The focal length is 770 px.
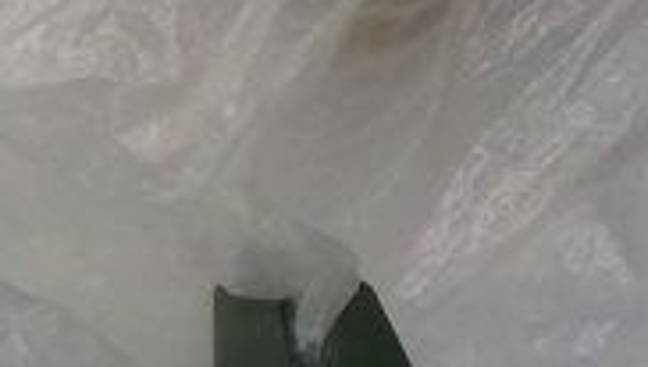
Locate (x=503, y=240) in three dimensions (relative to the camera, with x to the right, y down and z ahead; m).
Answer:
(0.030, 0.010, 0.135)

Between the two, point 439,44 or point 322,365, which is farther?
point 439,44

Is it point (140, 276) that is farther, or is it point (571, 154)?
point (571, 154)

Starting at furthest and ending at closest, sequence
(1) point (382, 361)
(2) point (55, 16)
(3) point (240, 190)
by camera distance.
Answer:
(2) point (55, 16)
(3) point (240, 190)
(1) point (382, 361)

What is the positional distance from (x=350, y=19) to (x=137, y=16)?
36mm

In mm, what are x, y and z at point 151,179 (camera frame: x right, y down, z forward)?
(-27, -1, 117)

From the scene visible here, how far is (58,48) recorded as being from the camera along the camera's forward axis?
0.129m

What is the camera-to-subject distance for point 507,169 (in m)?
0.137

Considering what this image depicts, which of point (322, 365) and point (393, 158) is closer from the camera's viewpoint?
point (322, 365)

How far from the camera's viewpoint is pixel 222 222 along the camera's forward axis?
0.108 metres

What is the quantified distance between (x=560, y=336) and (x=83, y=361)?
0.280 ft

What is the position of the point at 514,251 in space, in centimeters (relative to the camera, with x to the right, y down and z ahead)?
(3.2, 1.2, 13.9)

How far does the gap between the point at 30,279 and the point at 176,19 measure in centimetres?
5.1

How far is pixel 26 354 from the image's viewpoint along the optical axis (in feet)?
0.433

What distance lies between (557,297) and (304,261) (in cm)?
6.5

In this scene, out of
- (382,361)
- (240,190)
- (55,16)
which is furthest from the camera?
(55,16)

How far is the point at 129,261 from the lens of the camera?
119 mm

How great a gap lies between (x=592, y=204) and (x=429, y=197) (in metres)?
0.043

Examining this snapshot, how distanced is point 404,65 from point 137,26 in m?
0.045

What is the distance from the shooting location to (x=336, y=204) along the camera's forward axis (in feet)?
0.396

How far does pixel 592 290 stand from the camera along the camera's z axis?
0.490 ft

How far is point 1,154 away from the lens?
12.4cm

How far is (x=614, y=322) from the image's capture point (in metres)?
0.147
